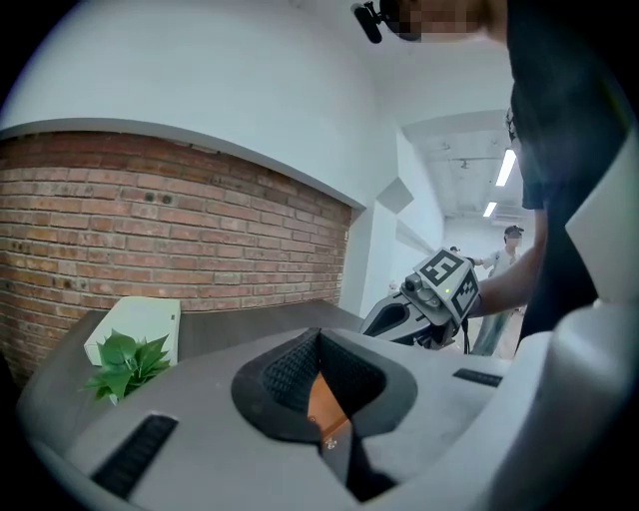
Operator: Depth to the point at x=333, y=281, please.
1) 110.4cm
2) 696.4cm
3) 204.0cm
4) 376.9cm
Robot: 1) 110.4cm
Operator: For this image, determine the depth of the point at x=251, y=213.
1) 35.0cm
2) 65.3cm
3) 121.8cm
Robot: 2) 65.3cm
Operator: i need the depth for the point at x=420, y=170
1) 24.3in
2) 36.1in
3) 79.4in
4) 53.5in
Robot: 3) 79.4in
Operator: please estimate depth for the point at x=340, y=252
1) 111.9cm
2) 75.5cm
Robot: 1) 111.9cm
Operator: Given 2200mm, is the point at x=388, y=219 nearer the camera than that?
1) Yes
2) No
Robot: 1) Yes
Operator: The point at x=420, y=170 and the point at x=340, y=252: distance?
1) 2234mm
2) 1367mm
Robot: 1) 2234mm
